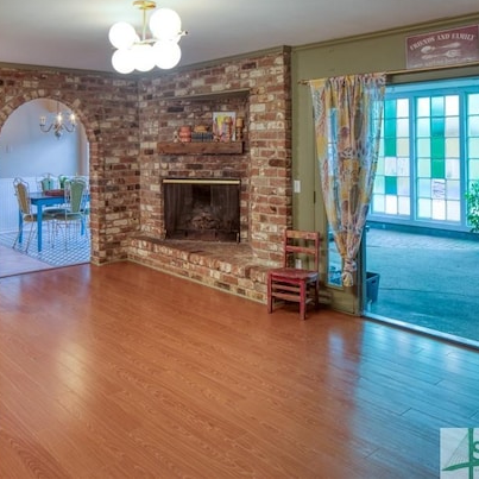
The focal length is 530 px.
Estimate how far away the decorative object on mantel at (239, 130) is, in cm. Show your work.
Edge pixels: (240, 116), (239, 141)
Physical size: about 28.2 cm
Apparent size = sqrt((240 - 239)^2 + (141 - 116)^2) = 25 px
Distance from the camera = focal length * physical size / apparent size = 530 * 28.2 / 25 = 597.8 cm
